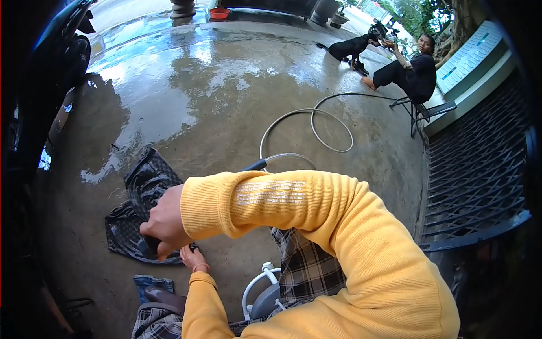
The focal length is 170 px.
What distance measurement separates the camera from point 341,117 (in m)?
1.12

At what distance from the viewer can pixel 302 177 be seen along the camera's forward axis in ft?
0.70

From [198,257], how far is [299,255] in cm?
40.1

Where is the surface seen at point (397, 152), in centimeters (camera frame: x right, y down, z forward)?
(107.5, -15.5, 120.8)

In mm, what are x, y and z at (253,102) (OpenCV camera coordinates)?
(-114, -392, 942)

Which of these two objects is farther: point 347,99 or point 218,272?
point 347,99

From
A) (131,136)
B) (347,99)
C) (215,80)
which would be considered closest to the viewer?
(131,136)

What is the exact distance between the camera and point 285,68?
1187 millimetres

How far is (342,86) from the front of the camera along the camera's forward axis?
133.2 cm

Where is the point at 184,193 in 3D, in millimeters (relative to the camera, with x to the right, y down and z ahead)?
(-98, 25, 174)

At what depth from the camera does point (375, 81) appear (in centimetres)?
144.5

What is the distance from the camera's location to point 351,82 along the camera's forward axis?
4.690 feet

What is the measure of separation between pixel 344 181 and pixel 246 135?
2.281 ft

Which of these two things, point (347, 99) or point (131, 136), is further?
point (347, 99)

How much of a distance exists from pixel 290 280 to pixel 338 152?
2.652ft

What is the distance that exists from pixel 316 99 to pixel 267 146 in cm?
56.2

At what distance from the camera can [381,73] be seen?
1366 millimetres

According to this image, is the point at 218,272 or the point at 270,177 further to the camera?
the point at 218,272

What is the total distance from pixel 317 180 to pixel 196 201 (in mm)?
145

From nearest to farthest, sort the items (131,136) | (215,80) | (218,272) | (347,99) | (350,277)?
(350,277) → (218,272) → (131,136) → (215,80) → (347,99)

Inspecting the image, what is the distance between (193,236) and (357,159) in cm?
104.7

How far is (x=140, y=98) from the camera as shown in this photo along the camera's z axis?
765 mm

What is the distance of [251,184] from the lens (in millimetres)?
195
